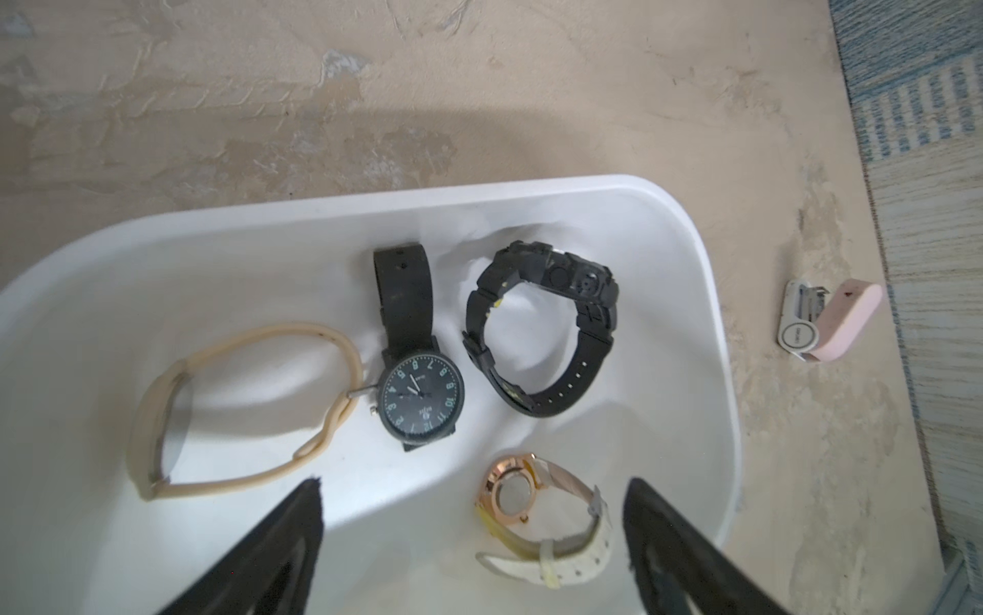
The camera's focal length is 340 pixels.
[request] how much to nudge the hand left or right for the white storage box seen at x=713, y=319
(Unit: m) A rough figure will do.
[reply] 0.11 m to the right
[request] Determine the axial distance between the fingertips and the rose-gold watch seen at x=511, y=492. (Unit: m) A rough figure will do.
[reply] around 0.05 m
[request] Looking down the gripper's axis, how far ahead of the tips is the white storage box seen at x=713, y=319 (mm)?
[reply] around 76 mm
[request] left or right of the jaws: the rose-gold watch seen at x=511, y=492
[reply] right
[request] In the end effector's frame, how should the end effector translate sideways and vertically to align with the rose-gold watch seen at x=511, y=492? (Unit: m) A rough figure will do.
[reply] 0.02 m to the right, 0.08 m down
